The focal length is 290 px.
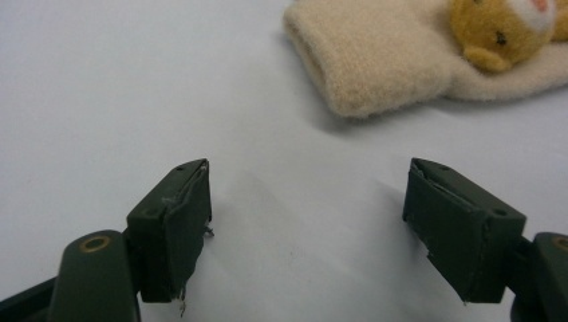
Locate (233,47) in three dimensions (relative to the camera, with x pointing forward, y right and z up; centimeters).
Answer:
(15.3, -2.6, 5.9)

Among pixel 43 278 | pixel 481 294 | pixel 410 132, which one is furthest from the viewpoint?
pixel 410 132

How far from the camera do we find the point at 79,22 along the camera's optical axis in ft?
0.551

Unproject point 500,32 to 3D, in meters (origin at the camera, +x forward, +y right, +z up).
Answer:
(0.116, 0.087, 0.051)

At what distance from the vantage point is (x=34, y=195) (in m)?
0.113

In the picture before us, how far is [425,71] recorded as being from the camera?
11.4cm

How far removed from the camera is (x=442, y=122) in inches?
4.99

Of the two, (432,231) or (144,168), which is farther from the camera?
(144,168)

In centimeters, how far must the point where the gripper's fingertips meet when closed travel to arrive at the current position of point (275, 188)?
1.3

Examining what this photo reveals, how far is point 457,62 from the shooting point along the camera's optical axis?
11.9 cm

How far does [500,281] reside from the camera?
64mm

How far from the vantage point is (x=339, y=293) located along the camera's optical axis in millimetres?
94

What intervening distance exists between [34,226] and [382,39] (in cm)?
15.4

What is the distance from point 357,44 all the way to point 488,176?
0.074m

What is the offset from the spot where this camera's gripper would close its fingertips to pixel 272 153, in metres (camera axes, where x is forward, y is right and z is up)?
(0.008, -0.013, 0.009)

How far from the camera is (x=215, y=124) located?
0.129 metres

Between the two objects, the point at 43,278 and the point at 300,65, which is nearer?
the point at 43,278

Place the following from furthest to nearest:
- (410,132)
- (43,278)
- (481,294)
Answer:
(410,132), (43,278), (481,294)

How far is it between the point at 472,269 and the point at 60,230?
0.131 metres

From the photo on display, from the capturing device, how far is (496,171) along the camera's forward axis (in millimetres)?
115

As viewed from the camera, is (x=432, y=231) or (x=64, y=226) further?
(x=64, y=226)

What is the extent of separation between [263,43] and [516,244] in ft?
0.447

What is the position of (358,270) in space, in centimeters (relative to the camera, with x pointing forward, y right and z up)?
(9.8, 2.5, -3.7)

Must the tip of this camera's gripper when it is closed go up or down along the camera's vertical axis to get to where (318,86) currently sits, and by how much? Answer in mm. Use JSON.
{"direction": "up", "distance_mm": 39}

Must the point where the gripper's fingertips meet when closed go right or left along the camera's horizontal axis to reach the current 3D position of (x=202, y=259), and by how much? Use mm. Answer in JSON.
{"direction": "left", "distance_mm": 37}

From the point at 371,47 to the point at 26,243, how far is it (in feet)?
0.492

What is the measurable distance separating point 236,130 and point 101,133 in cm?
6.0
